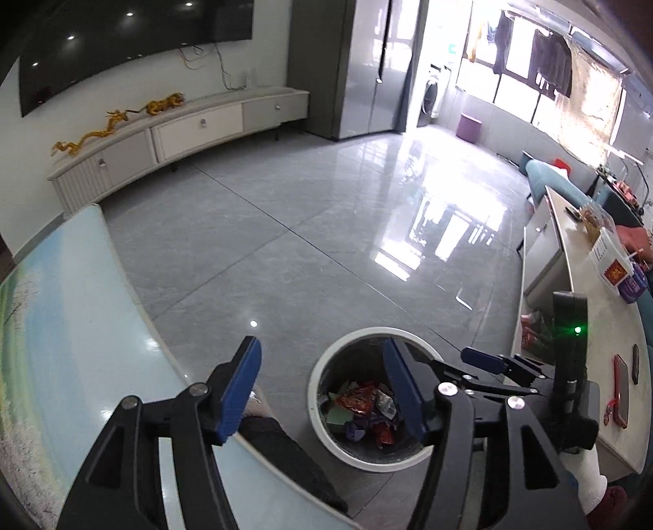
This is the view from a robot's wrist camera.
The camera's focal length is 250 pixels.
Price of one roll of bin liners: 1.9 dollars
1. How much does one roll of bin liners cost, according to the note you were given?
One roll of bin liners costs 1.9 dollars.
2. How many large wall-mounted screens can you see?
One
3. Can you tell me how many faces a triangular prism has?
A triangular prism has five faces.
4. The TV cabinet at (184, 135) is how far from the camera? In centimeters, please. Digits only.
111.3
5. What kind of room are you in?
A living room
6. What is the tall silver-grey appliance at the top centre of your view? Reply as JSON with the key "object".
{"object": "refrigerator"}
